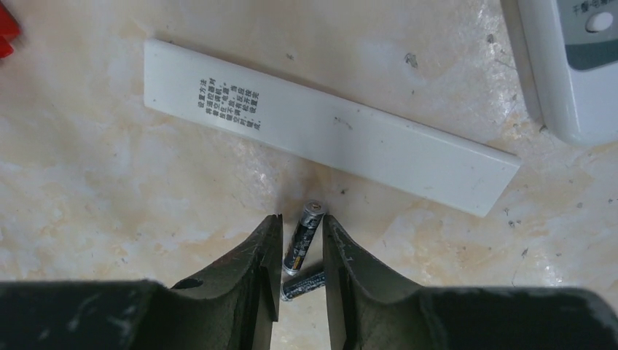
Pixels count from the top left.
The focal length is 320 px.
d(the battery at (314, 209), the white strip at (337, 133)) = 39 millimeters
